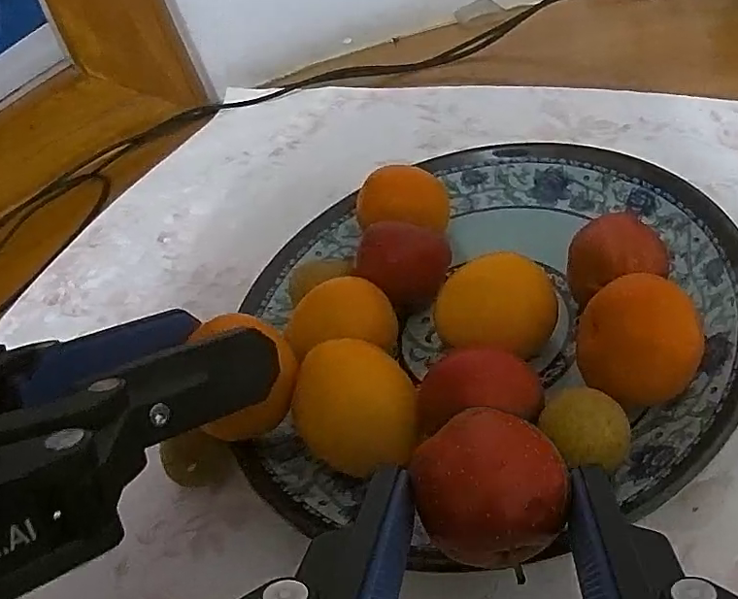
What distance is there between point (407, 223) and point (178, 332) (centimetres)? 8.3 centimetres
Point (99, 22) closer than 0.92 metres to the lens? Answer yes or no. yes
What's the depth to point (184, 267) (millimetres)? 296 millimetres
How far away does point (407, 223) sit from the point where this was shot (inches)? 7.9 inches
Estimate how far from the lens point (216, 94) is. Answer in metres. 0.493 metres
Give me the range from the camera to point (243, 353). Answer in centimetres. 14.3 centimetres
